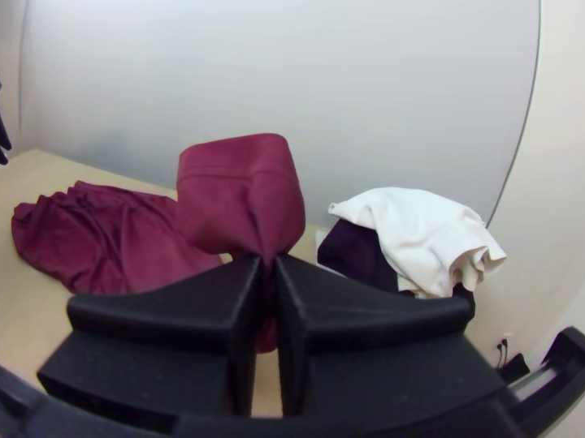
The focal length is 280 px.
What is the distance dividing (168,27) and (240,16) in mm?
205

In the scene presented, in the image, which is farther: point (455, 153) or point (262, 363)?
point (455, 153)

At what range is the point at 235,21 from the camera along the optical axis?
54.0 cm

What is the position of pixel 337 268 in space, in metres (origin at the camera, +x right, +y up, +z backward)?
(0.076, -0.085, -0.464)

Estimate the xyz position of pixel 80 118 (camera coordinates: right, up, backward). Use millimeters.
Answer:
(-724, 323, -702)

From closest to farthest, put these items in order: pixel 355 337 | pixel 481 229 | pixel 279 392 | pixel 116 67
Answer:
1. pixel 355 337
2. pixel 279 392
3. pixel 481 229
4. pixel 116 67

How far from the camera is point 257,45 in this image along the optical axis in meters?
0.569

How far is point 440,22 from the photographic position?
480mm

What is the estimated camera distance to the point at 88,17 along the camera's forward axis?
20.82 inches

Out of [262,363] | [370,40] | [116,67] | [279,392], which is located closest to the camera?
[279,392]

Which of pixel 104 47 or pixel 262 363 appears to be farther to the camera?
pixel 104 47

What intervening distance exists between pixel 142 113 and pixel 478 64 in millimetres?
941

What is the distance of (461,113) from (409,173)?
0.217 meters

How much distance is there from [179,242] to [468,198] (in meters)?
0.745

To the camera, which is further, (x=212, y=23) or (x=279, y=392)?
(x=212, y=23)

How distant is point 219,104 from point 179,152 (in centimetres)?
19.0

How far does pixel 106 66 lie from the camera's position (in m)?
0.612

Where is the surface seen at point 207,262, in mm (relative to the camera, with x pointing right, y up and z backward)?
(-136, -73, -435)

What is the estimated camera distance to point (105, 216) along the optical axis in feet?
1.512

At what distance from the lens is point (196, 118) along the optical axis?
2.210ft

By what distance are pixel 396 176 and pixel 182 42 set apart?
2.179 ft

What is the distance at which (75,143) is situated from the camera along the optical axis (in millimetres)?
747

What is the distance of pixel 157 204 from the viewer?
526 millimetres
